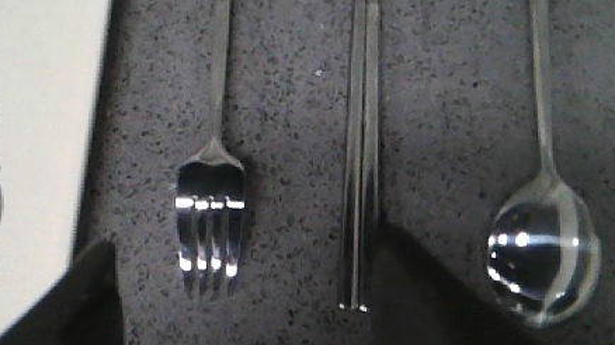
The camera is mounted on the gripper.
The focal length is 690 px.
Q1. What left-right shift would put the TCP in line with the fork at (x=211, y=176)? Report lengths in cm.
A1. Left by 1.2 centimeters

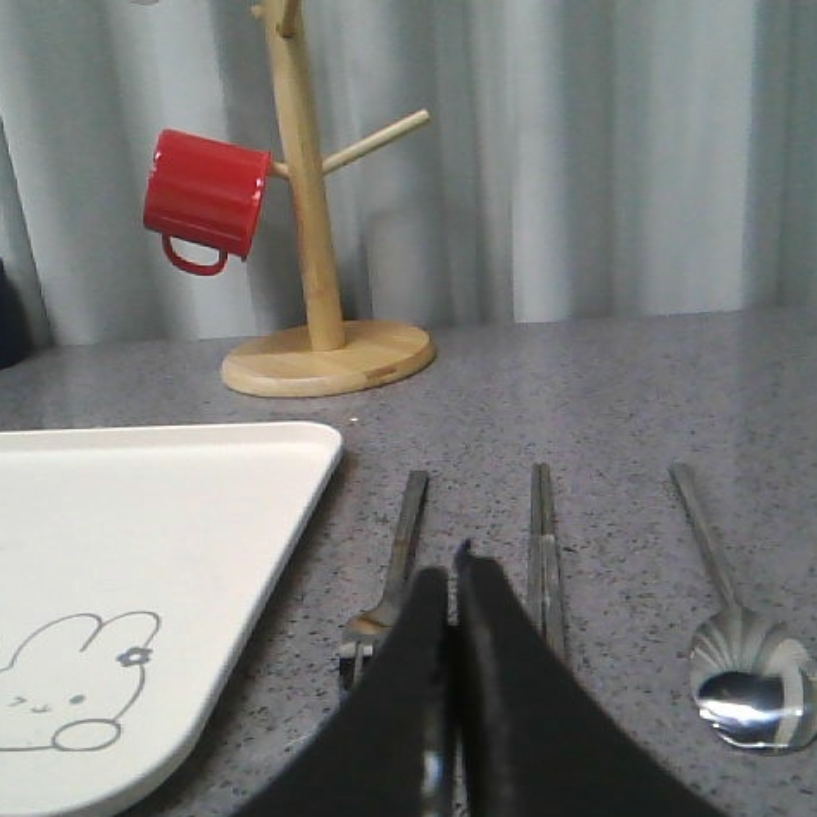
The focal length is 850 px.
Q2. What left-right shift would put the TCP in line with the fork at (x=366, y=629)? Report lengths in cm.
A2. Left by 2.9 centimeters

